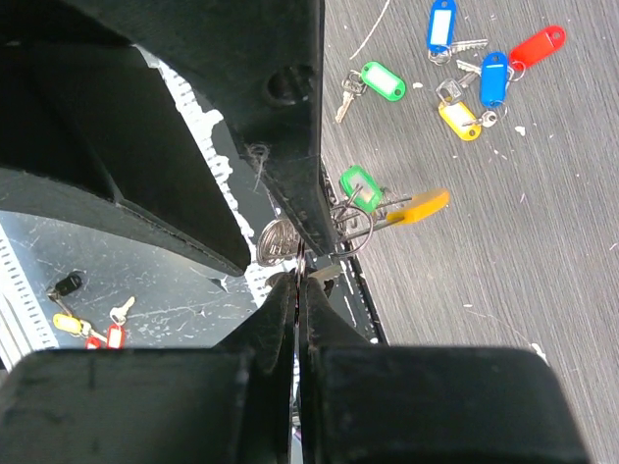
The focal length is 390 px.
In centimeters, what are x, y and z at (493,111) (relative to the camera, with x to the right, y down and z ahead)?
(17.5, -11.5, 36.7)

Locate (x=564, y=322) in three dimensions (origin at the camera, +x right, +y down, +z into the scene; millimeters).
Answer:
(261, 92, 394)

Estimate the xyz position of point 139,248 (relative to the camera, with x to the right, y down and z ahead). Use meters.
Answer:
(-0.219, 0.021, 0.493)

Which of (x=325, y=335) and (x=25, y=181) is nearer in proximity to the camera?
(x=25, y=181)

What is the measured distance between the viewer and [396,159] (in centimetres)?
39.8

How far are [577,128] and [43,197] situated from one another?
420 millimetres

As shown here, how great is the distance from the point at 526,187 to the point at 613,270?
11.6 centimetres

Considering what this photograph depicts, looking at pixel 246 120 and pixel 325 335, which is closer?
pixel 246 120

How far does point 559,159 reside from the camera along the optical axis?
36.4 centimetres

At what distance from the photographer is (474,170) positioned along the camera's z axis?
383mm

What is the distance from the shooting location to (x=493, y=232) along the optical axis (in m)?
0.391

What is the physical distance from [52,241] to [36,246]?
0.031m

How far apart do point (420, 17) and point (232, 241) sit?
34.4 centimetres

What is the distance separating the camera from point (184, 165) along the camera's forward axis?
0.355ft

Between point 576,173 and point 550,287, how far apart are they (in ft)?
0.378

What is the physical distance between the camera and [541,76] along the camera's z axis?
35.3cm

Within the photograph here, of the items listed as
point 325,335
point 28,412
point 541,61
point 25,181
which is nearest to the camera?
point 28,412

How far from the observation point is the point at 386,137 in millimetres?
396

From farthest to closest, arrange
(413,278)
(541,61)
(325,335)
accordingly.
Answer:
(413,278)
(541,61)
(325,335)

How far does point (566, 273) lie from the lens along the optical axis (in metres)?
0.383

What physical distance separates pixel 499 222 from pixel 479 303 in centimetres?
8.9

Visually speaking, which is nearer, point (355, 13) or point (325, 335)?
point (325, 335)

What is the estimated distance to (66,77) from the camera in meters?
0.074
